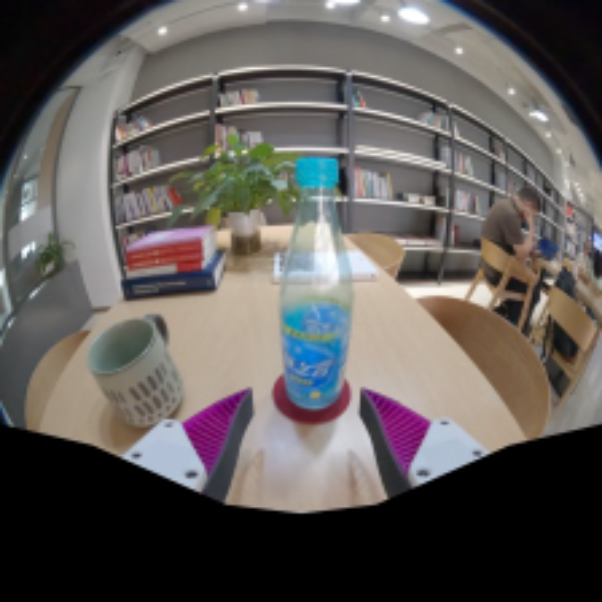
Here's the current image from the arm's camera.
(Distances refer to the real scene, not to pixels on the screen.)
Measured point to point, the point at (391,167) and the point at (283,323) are 2324 millimetres apart.
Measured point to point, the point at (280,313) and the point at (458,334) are 506 millimetres apart.
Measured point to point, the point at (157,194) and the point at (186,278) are 1783 millimetres apart.
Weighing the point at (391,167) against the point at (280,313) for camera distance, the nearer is the point at (280,313).
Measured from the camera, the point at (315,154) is 1778 millimetres away.
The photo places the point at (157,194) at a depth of 1618 millimetres.
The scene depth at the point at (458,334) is 487 millimetres.
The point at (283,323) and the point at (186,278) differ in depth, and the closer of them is the point at (283,323).
